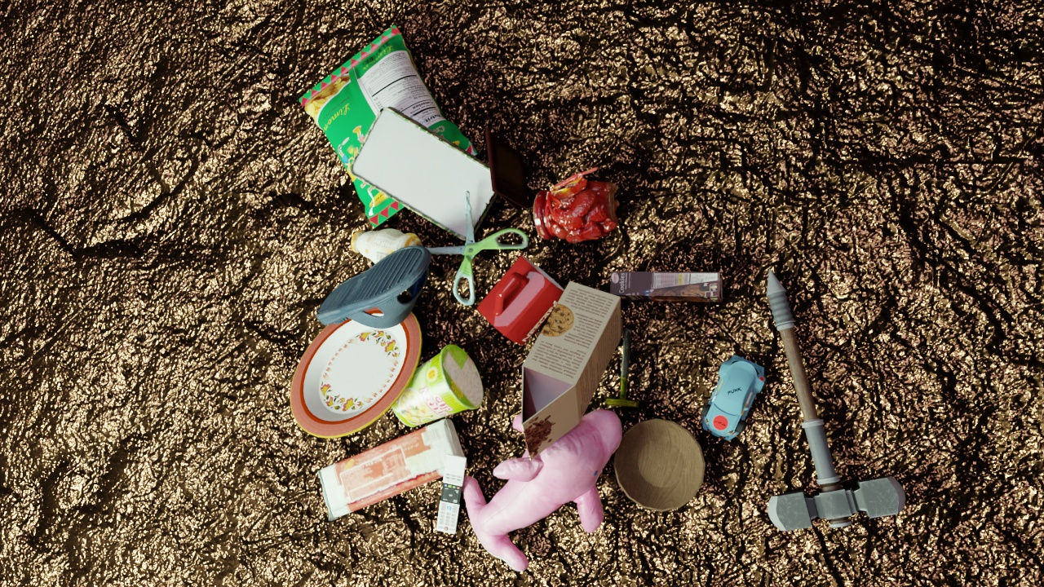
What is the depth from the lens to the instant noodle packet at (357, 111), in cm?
115.2
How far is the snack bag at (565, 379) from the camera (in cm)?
92.7
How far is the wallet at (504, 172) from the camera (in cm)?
106.2
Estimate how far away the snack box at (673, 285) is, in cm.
99.7
